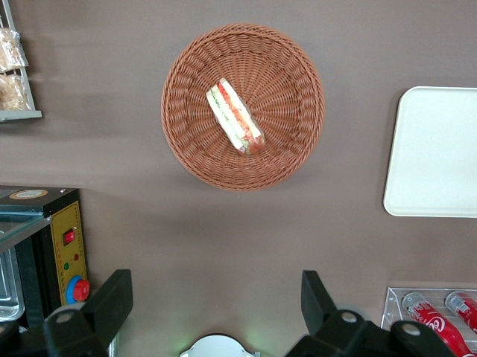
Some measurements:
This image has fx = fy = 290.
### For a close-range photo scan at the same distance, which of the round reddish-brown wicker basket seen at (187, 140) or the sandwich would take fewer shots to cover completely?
the sandwich

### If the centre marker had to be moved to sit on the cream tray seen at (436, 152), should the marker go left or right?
right

